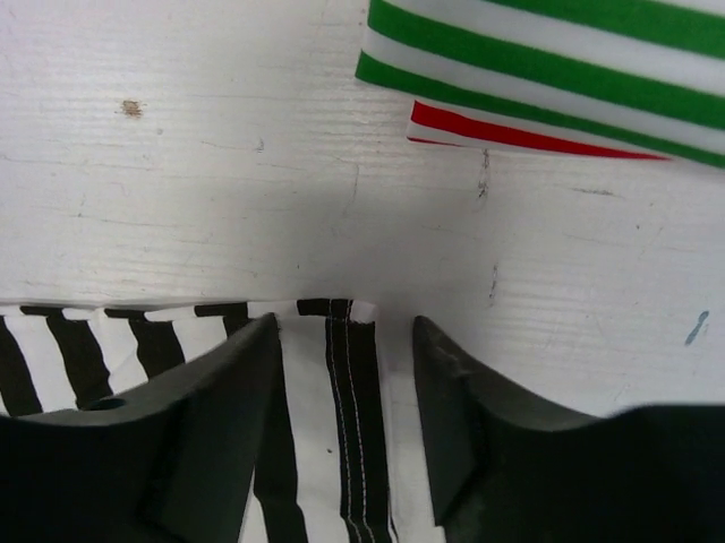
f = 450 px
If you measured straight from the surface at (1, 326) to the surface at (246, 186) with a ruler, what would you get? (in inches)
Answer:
approximately 5.0 in
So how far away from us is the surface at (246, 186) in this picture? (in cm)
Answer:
approximately 14.3 cm
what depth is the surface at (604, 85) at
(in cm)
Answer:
approximately 7.5 cm
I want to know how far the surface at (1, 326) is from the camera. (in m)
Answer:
approximately 0.180 m
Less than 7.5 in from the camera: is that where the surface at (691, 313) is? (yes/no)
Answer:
yes
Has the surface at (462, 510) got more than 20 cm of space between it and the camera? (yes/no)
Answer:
no
